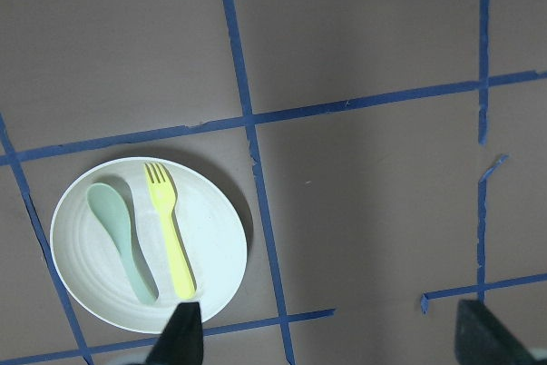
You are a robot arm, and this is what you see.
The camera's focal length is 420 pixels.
Input: In this wrist-cam shot, is the plate seen at (x=219, y=251) on the left or the right side of the fingers?
Options: right | left
Output: left
Input: how far ahead of the gripper tips is the plate seen at (x=219, y=251) along its axis
Options: 20 inches | 65 inches | 36 inches | 12 inches
Output: 12 inches
